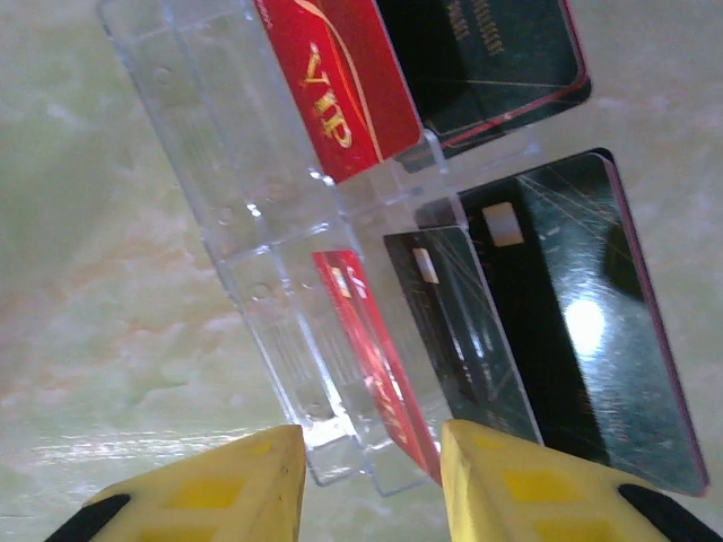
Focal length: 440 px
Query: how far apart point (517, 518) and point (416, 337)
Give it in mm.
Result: The 3D distance between point (517, 518) and point (416, 337) comes to 150 mm.
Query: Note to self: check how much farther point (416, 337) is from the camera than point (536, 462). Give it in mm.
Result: Relative to the camera, point (416, 337) is deeper than point (536, 462) by 136 mm.
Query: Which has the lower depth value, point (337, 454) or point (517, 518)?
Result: Depth-wise, of point (337, 454) and point (517, 518), the nearer is point (517, 518).
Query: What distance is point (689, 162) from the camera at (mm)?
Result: The camera sees point (689, 162) at a depth of 211 mm.
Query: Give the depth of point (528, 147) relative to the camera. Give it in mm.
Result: The estimated depth of point (528, 147) from the camera is 201 mm.
